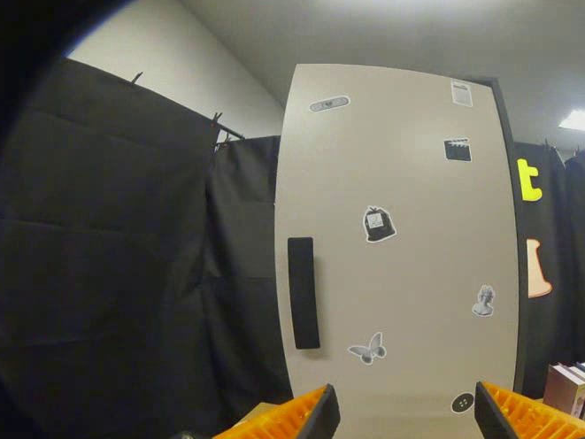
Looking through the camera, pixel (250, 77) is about 221.4 cm away.
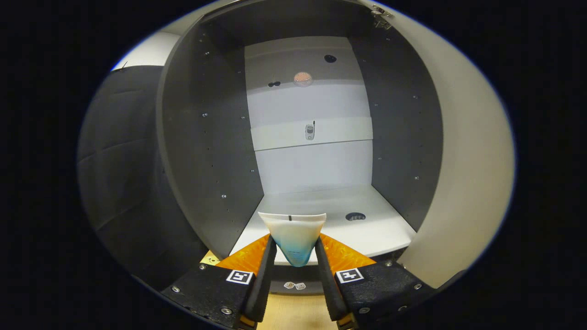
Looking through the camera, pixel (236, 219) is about 27.1 cm away.
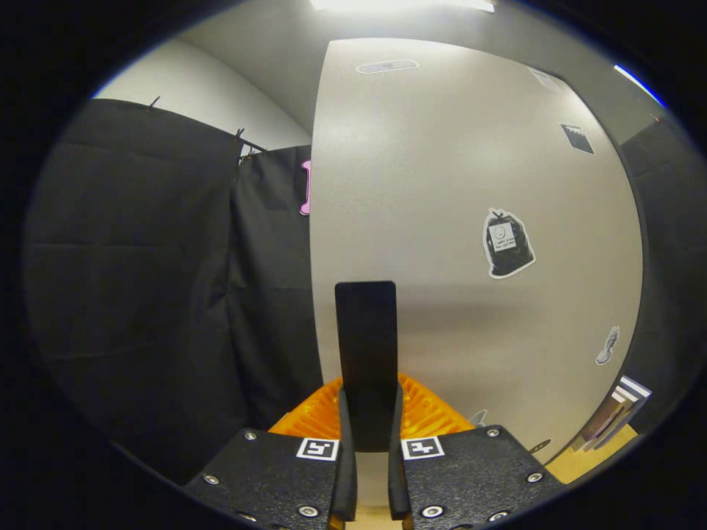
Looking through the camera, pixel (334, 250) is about 16.3 cm away.
